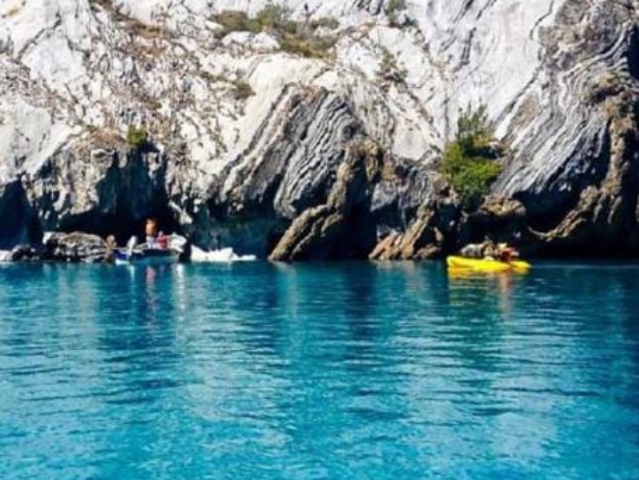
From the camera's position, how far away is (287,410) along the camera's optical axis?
64.9 feet

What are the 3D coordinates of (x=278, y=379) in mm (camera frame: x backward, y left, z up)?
(-23330, 922, -3159)

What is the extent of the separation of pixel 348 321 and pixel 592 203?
168 ft

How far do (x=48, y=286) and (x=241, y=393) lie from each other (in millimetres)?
32487

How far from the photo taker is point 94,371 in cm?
2428

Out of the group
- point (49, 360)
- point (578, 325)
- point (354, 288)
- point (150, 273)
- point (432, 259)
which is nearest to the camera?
point (49, 360)

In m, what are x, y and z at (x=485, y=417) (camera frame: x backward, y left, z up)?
(-19.27, -3.01, -3.24)

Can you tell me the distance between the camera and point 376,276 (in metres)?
59.3

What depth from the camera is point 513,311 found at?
39.4 meters

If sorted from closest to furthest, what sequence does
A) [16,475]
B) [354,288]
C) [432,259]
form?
1. [16,475]
2. [354,288]
3. [432,259]

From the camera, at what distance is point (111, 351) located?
2779cm

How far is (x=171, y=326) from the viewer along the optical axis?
34.1 metres

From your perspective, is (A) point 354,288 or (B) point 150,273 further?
(B) point 150,273

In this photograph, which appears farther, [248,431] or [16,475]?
[248,431]

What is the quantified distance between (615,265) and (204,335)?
44.4 metres

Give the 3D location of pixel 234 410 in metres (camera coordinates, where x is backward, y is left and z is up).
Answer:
(-19.67, 1.63, -3.26)

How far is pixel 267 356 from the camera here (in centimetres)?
2710

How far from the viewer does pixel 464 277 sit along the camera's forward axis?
58168mm

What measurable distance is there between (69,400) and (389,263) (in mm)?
54710

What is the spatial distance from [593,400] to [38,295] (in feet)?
99.8

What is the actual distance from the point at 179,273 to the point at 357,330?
3294 cm

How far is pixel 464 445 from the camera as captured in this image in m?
17.0

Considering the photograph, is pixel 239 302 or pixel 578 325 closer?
pixel 578 325
